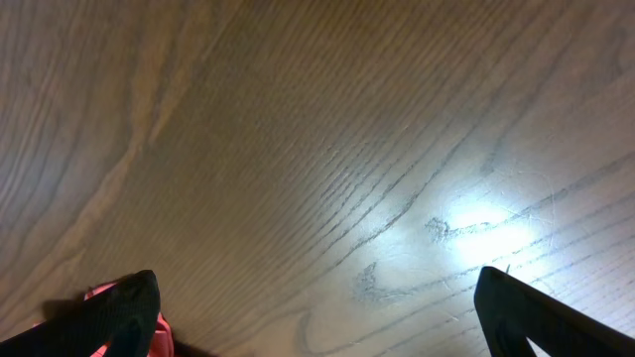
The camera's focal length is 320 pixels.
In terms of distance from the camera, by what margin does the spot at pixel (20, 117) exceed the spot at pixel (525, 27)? 86 mm
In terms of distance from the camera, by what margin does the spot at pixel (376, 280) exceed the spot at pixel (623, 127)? 70 mm
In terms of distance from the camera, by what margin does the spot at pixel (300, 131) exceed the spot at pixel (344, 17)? 31 mm
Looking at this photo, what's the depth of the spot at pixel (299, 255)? 248 mm
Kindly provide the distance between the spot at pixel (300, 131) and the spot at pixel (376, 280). 126 mm
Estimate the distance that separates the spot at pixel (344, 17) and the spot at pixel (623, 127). 163 mm
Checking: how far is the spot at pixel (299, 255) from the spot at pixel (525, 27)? 201 mm
